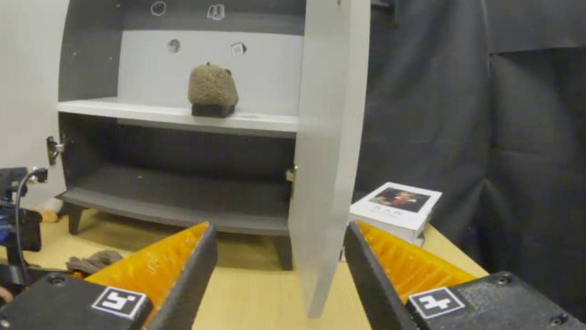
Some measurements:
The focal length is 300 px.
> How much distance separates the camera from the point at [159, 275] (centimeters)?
~10.2 cm
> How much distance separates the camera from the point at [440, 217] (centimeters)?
~111.9 cm
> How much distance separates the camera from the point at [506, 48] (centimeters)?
~76.3 cm
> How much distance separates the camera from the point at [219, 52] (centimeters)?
~65.8 cm
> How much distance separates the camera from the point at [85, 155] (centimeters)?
~53.4 cm
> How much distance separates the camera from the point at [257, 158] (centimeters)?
~70.8 cm
